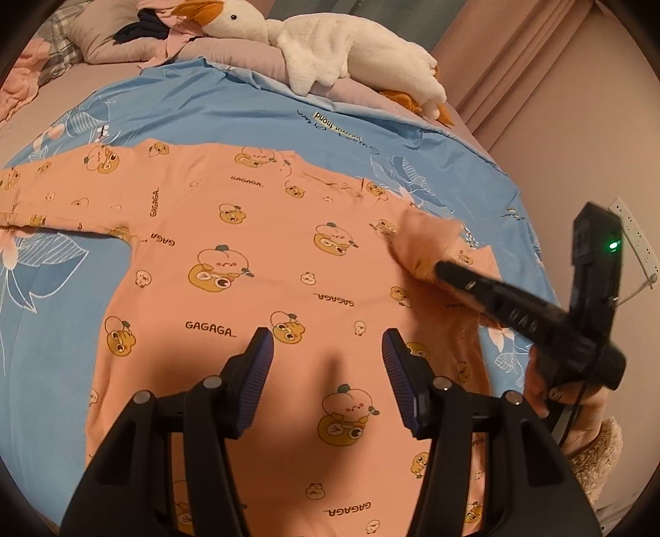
What is the depth value of the surface at (324, 134) in millimetres? Roughly is fine. Return JSON.

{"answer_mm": 382}

What is the depth value of the surface at (505, 122) in millimetres? Roughly is fine. Return JSON.

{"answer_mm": 1107}

What is the depth value of the surface at (298, 433) in millimetres? Roughly is fine. Return JSON.

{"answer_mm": 132}

What is the depth value of the surface at (270, 108) in millimetres? Roughly is fine. Return JSON.

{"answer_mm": 341}

